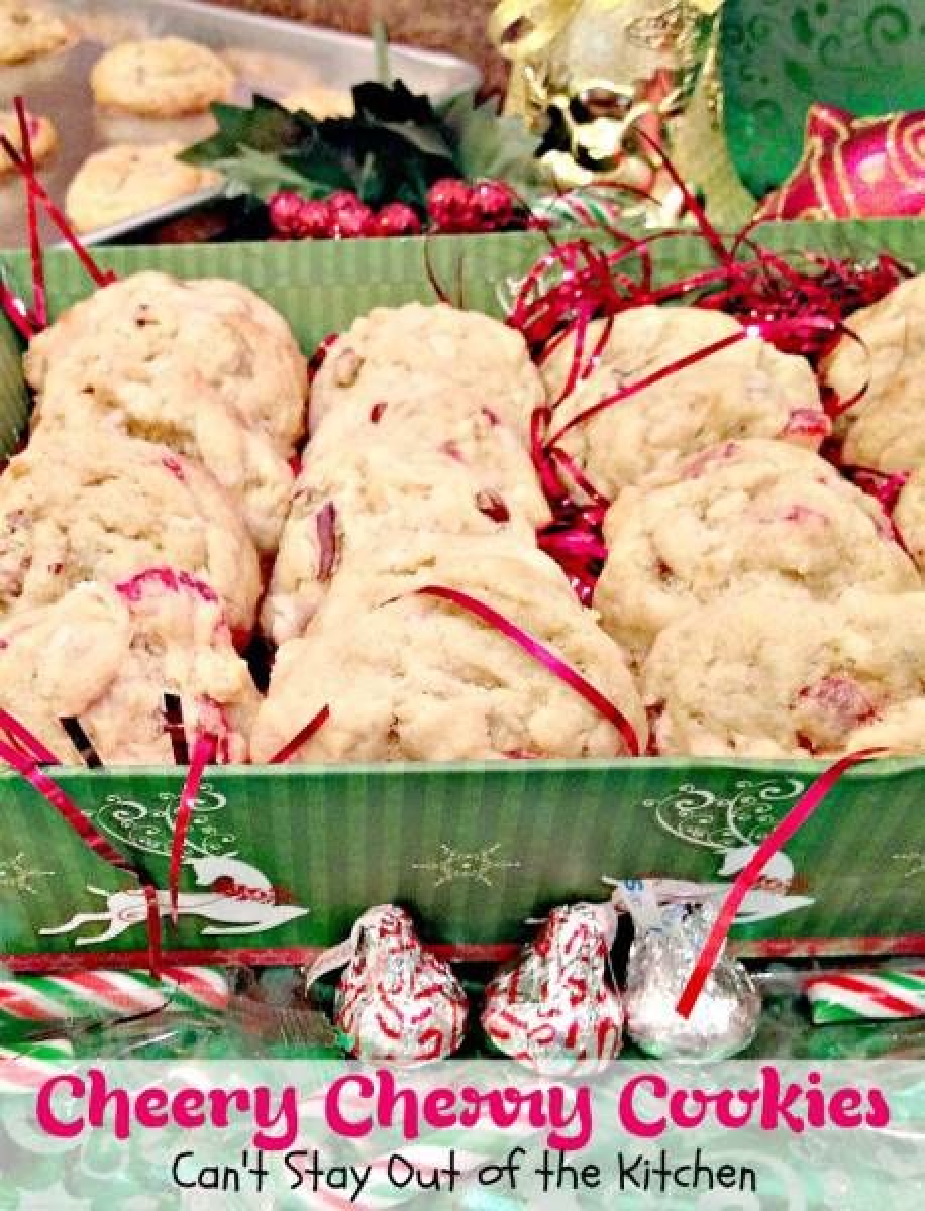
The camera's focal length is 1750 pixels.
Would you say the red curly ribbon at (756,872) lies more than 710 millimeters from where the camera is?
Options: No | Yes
No
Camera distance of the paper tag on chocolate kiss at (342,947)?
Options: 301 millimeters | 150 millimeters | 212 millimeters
301 millimeters
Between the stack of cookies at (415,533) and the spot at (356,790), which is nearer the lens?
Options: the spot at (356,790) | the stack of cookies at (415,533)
the spot at (356,790)
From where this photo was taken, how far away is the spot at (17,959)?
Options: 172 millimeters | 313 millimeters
313 millimeters
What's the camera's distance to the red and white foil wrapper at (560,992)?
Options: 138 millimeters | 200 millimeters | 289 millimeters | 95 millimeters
289 millimeters
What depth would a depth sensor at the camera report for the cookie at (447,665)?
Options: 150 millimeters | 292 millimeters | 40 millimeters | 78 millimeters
292 millimeters
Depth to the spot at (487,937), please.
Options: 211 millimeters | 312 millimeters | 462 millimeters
312 millimeters
